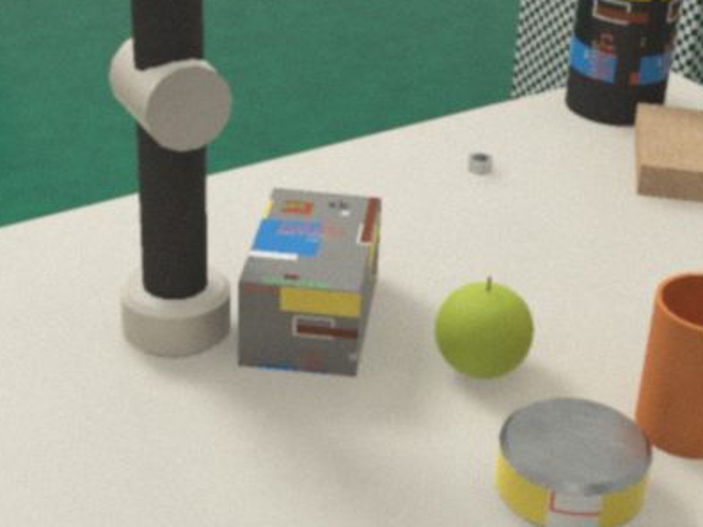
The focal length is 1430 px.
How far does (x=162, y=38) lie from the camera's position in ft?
2.606

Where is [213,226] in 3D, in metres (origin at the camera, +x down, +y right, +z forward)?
(-0.027, -0.098, 1.033)

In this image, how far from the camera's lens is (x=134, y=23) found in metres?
0.800

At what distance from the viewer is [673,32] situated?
118.8 cm

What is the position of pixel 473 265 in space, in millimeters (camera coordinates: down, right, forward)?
(1, 85, 1000)

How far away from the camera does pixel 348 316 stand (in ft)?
2.808

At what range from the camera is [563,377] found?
886 millimetres

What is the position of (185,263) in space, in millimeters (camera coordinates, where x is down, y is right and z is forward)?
(0, -99, 870)

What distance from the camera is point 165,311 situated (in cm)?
87.2

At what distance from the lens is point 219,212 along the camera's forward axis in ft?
3.450

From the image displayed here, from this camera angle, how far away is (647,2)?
1.154 meters

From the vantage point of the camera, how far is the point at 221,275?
908mm
